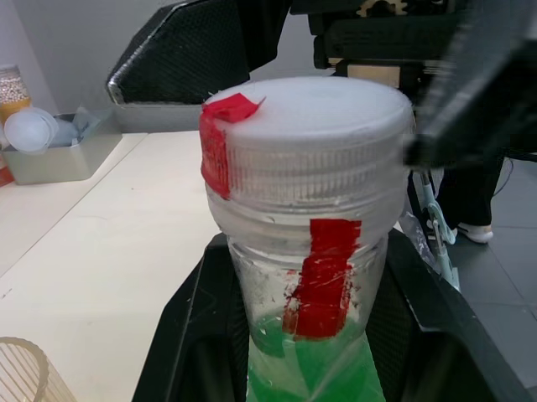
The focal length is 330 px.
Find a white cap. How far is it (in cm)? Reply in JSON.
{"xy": [30, 129], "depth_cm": 41.8}
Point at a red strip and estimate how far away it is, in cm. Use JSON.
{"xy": [317, 305], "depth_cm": 5.9}
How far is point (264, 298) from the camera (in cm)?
6.2
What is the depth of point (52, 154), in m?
0.443
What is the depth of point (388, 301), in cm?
6.3
